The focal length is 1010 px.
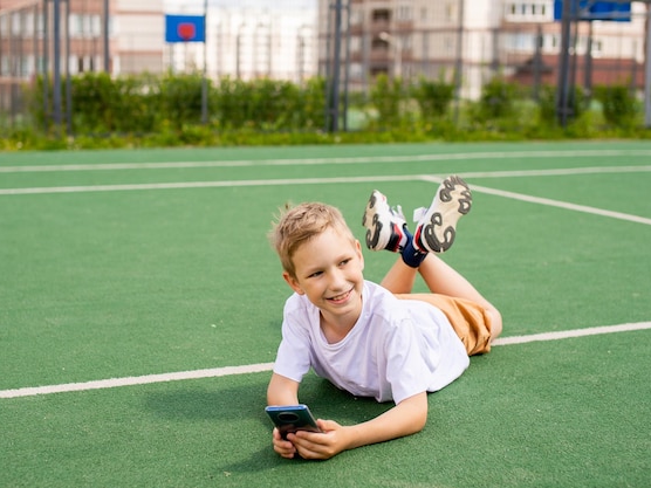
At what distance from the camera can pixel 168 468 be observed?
9.48 ft

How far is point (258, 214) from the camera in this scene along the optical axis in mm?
7505

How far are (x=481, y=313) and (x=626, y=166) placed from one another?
781cm

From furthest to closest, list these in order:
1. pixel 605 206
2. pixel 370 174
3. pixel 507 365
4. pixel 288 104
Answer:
pixel 288 104 → pixel 370 174 → pixel 605 206 → pixel 507 365

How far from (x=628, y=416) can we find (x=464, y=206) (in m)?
1.23

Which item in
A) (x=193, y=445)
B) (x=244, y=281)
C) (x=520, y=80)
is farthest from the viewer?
(x=520, y=80)

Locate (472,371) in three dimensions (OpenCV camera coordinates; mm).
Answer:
(555, 482, 3819)

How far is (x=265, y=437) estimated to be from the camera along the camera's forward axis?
3.17 meters

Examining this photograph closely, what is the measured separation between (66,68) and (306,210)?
10.5m

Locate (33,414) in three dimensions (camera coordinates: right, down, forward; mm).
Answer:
(-955, 559, 3307)

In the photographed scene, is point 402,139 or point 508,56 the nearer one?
point 402,139

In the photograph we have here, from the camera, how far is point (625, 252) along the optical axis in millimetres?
6183

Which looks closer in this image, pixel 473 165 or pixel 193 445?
pixel 193 445

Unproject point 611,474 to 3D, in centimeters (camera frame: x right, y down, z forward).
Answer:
(80, 65, 283)

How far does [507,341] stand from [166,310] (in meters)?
1.57

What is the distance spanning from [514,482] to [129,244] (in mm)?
3989

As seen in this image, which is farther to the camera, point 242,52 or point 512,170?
point 242,52

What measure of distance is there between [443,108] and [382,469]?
13.2m

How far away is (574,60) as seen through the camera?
50.1 ft

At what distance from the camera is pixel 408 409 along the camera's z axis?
3.11 metres

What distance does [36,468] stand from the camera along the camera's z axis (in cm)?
288

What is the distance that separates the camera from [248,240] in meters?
6.46

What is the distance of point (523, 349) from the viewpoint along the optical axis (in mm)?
4108
